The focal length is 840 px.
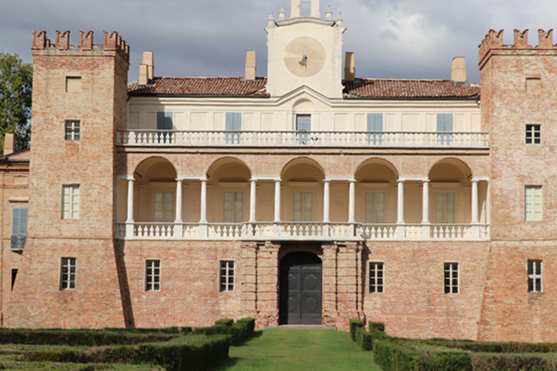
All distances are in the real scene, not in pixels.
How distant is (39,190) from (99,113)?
478cm

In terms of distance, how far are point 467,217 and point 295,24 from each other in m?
13.9

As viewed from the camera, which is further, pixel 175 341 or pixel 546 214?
pixel 546 214

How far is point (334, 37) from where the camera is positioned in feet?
149

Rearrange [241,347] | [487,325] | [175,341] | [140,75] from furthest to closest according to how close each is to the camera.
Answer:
[140,75] > [487,325] > [241,347] > [175,341]

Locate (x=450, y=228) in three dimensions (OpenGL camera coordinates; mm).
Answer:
(8570, -2166, -41708)

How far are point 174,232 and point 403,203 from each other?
12177mm

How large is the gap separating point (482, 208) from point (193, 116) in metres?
16.1

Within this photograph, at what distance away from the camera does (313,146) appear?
140ft

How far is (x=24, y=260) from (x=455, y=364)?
90.1 feet

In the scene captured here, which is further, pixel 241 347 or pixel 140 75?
pixel 140 75

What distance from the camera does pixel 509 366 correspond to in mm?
17554

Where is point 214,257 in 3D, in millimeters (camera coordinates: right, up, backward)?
(-3155, -3541, -41647)

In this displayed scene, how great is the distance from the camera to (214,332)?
28008 millimetres

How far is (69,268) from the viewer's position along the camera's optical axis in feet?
135

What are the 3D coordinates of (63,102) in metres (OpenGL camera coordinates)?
(-10.59, 4.08, -41.87)

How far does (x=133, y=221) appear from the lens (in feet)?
139

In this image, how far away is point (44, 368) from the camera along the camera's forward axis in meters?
13.7

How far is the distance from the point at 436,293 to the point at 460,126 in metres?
9.45

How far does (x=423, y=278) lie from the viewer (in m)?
41.1

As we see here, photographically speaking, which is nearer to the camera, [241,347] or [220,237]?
[241,347]

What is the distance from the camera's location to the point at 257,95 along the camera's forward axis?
45.0 metres

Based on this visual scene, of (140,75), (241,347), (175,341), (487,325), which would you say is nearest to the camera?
(175,341)
